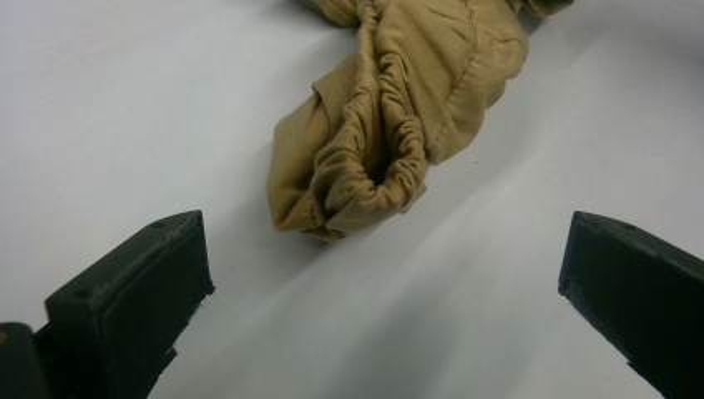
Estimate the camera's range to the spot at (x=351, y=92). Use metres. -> Around 0.111 m
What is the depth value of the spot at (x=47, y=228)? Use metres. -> Around 0.130 m
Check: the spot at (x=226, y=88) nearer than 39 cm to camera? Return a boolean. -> True
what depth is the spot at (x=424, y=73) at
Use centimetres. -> Around 11.8 cm
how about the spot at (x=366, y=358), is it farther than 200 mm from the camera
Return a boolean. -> False
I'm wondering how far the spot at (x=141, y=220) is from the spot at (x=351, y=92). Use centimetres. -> Around 9.3 cm
